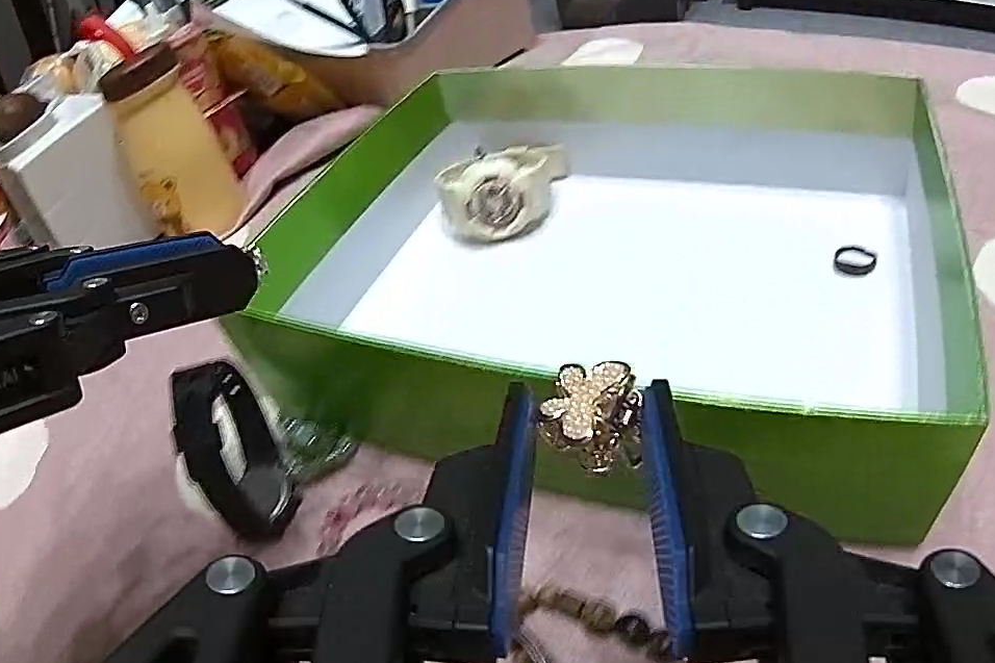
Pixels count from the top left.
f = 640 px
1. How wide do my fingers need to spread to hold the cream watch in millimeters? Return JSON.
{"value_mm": 60}
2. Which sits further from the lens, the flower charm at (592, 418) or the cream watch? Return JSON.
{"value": "cream watch"}
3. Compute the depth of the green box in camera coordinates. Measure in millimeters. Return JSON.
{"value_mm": 155}
